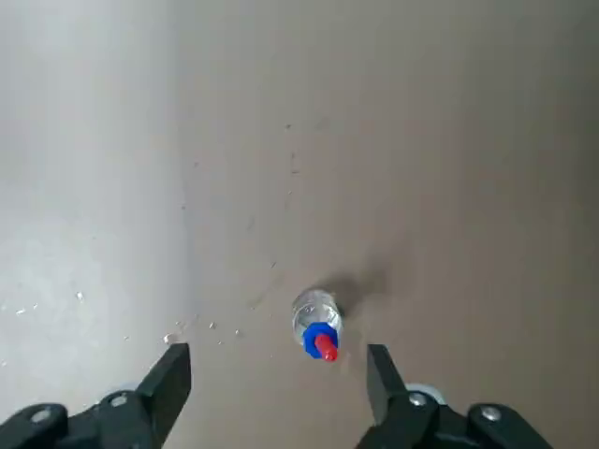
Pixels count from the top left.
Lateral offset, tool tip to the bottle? Right: 2.4 cm
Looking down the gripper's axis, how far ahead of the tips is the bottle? 20.5 cm
